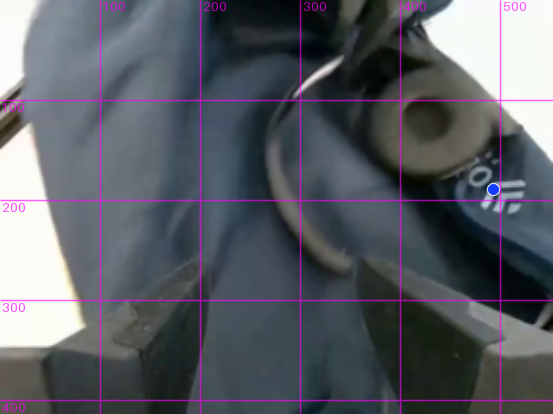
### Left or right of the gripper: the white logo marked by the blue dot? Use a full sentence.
The white logo marked by the blue dot is positioned to the gripper's right.

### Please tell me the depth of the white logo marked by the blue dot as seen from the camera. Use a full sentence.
The white logo marked by the blue dot lies at roughly 20.2 cm from the camera.

